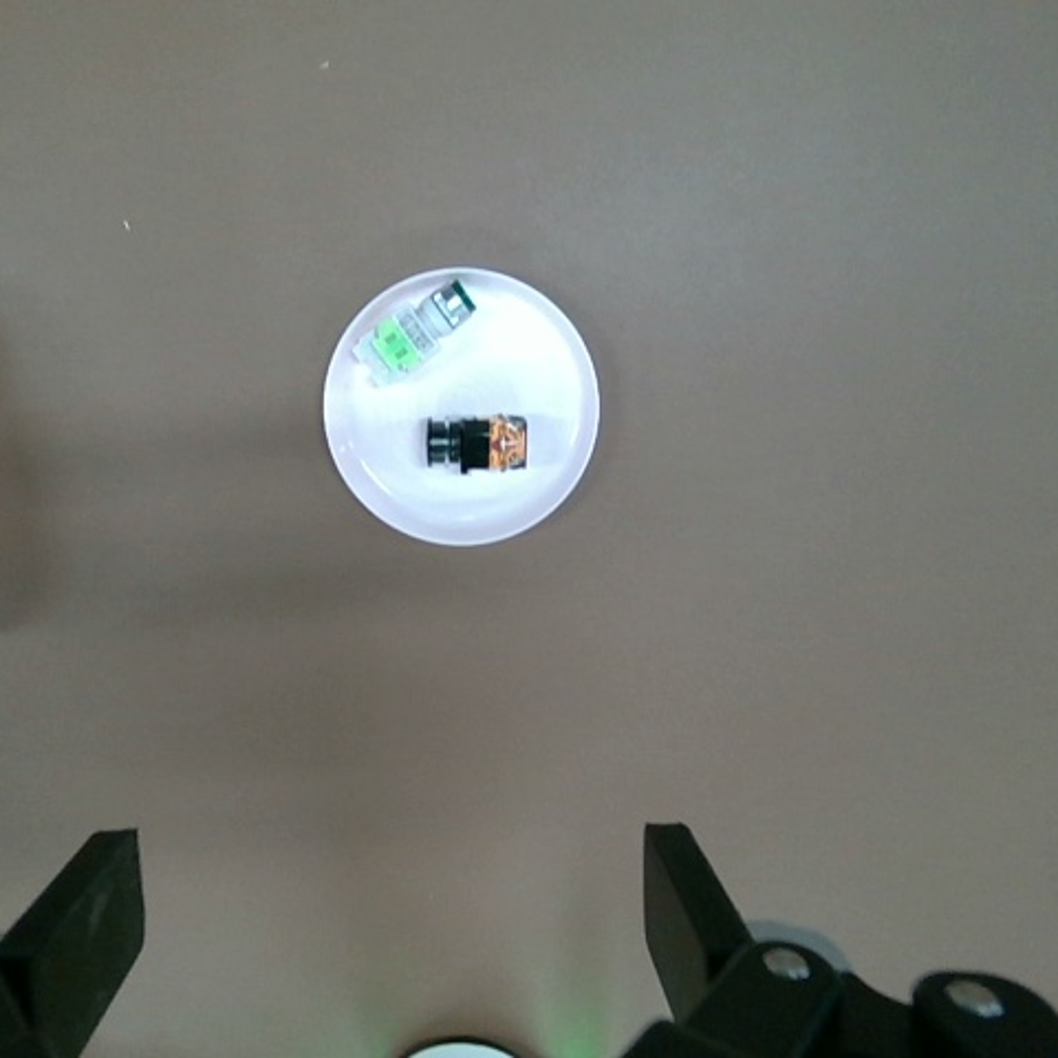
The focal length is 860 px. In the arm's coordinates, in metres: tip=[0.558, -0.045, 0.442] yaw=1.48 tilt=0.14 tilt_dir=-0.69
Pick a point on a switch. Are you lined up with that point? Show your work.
Switch: at (474, 444)
Spot straight below the gripper: (478, 469)
Error right in the picture ≈ -0.001 m
Error up in the picture ≈ 0.020 m
Picture right, in the arm's axes = (cos(yaw), sin(yaw)) = (cos(1.48), sin(1.48)) = (0.091, 0.996)
Picture up, in the arm's axes = (-sin(yaw), cos(yaw)) = (-0.996, 0.091)
Move = error right · picture right + error up · picture up = -0.001 · (0.091, 0.996) + 0.020 · (-0.996, 0.091) = (-0.020, 0.001) m
Target = tip + move = (0.558, -0.045) + (-0.020, 0.001) = (0.538, -0.044) m
Length of the move = √((-0.020)² + 0.001²) = 0.02002 m
Lined up (within 0.02 m)? 0.02002 ≥ 0.02, so no
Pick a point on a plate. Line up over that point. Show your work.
Plate: at (556, 490)
Spot straight below the gripper: (478, 469)
Error right in the picture ≈ 0.054 m
Error up in the picture ≈ -0.013 m
Picture right, in the arm's axes = (cos(yaw), sin(yaw)) = (cos(1.48), sin(1.48)) = (0.091, 0.996)
Picture up, in the arm's axes = (-sin(yaw), cos(yaw)) = (-0.996, 0.091)
Move = error right · picture right + error up · picture up = 0.054 · (0.091, 0.996) + (-0.013) · (-0.996, 0.091) = (0.018, 0.053) m
Target = tip + move = (0.558, -0.045) + (0.018, 0.053) = (0.576, 0.008) m
Length of the move = √(0.018² + 0.053²) = 0.056 m
Lined up already (within 0.02 m)? 0.056 ≥ 0.02, so no
